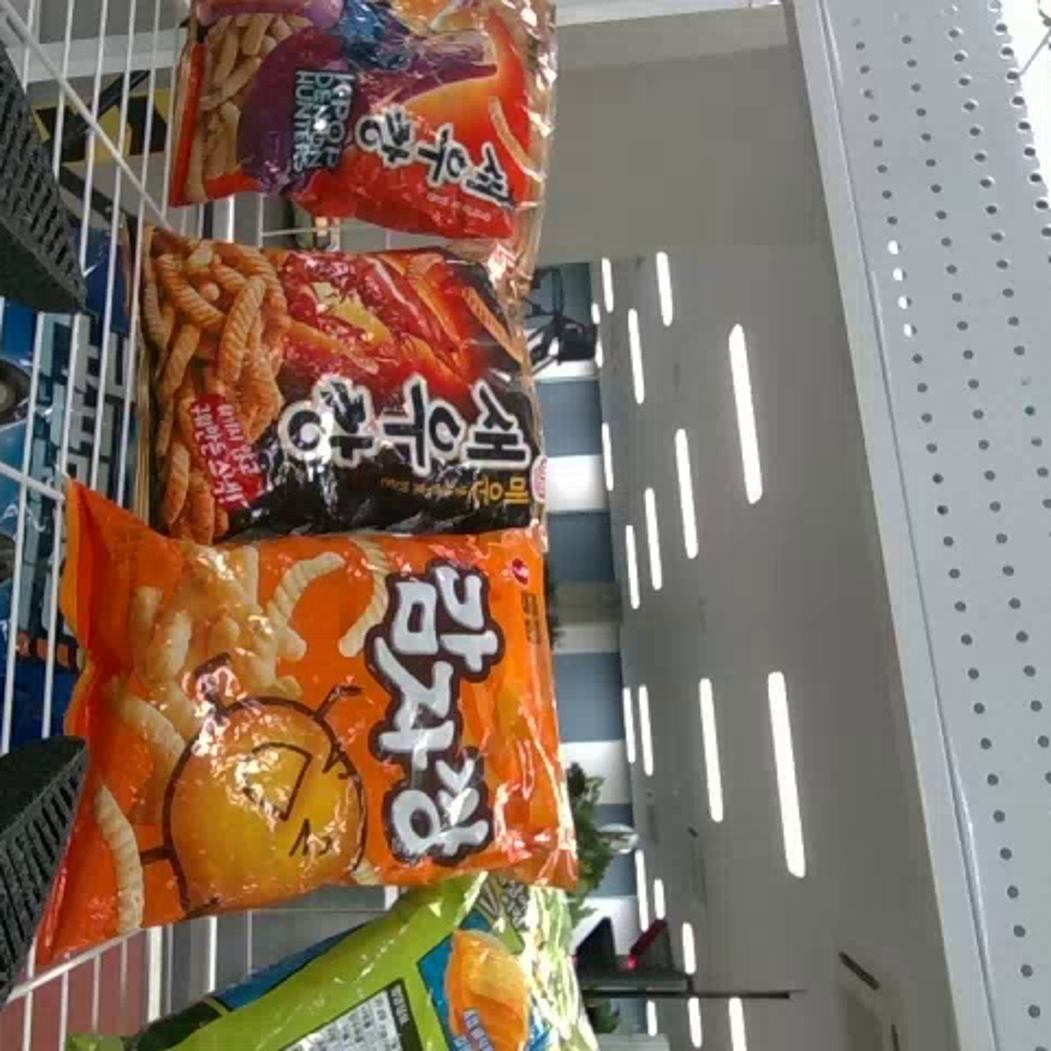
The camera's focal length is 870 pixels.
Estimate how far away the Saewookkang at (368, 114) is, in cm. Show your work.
Actual size ≈ 20.6 cm
Edge pixels: (178, 106), (552, 122)
Size in the image = √((552 - 178)² + (122 - 106)²) = 374 px
Distance from the camera = focal length · actual size / size in the image = 870 · 20.6 / 374 = 47.9 cm
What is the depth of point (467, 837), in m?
0.343
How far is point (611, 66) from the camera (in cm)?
173.2
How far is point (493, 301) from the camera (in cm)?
44.8
